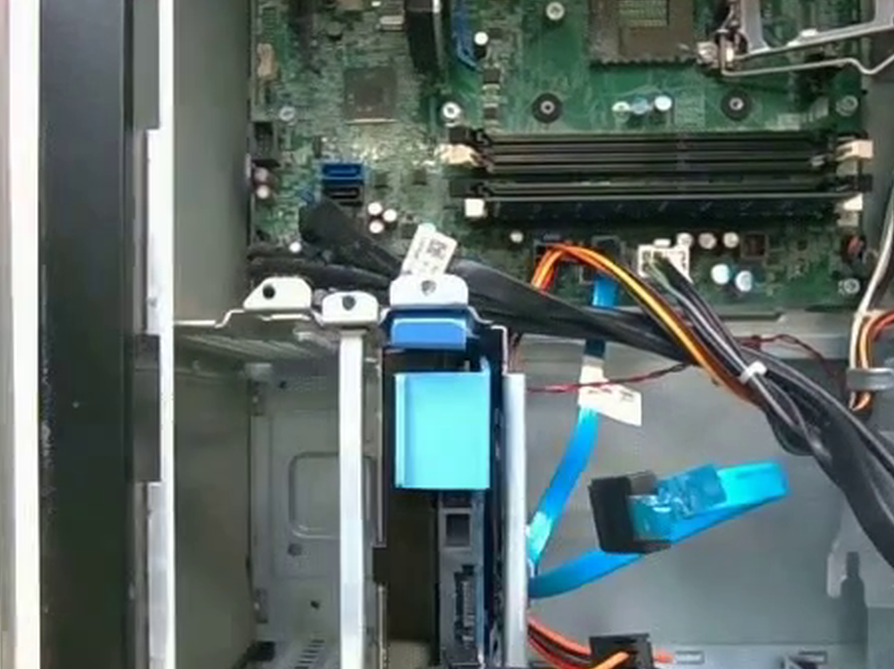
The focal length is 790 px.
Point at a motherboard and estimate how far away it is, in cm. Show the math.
Pixel: (508, 82)
Endpoints: (253, 113), (861, 113)
Size in pixels = 861 - 253 = 608 px
Actual size ≈ 24.2 cm
Depth = focal length * actual size / size in pixels = 790 * 24.2 / 608 = 31.4 cm
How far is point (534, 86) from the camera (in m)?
0.316
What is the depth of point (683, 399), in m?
0.331
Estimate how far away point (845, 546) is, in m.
0.268
